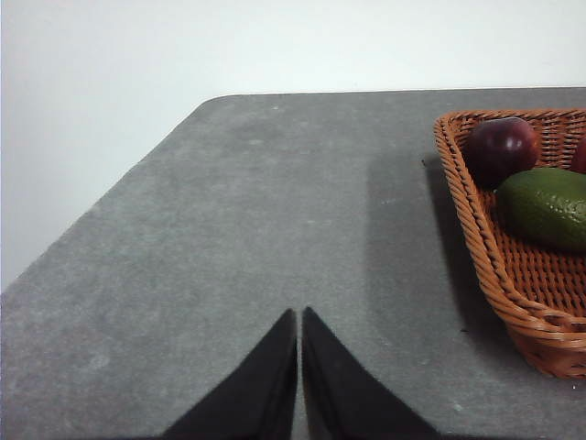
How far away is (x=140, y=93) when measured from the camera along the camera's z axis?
0.746 metres

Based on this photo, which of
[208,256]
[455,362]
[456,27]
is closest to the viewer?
[455,362]

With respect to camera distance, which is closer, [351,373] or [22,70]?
[351,373]

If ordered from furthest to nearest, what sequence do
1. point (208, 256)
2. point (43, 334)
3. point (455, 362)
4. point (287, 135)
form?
point (287, 135)
point (208, 256)
point (43, 334)
point (455, 362)

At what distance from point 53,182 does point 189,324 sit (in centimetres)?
71.4

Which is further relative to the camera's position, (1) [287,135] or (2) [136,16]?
(2) [136,16]

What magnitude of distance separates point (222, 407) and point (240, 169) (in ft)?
1.374

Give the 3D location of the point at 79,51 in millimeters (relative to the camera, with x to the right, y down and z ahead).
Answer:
(-381, -292, 722)

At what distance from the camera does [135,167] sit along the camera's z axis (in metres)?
0.501

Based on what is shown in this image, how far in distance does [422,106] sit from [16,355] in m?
0.574

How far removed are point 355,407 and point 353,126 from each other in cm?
52.9

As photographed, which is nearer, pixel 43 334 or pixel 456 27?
pixel 43 334

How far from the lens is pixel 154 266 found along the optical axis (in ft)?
1.099

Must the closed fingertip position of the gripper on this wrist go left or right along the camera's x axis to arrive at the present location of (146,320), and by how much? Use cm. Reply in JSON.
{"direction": "left", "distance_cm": 10.6}

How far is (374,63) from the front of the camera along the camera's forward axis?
676 mm

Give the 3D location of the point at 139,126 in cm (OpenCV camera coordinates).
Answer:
(-29.8, -17.5, 77.5)

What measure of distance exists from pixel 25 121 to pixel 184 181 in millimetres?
528

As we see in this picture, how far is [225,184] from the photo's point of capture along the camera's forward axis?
44.8cm

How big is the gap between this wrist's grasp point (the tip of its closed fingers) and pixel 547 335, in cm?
12.7

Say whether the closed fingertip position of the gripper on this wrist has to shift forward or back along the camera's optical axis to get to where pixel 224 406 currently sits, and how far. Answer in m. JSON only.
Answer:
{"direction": "back", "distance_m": 0.048}

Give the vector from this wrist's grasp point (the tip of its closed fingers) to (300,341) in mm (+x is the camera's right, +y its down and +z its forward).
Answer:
(0, 45, 133)

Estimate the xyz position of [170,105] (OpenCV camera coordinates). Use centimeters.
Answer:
(-23.2, -20.6, 75.0)

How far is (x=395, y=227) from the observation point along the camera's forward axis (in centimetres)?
36.0

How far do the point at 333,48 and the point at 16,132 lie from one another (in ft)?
2.029

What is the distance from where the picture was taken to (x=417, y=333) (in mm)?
261

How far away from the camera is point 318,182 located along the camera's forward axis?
439mm

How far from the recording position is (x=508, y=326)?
20.5 cm
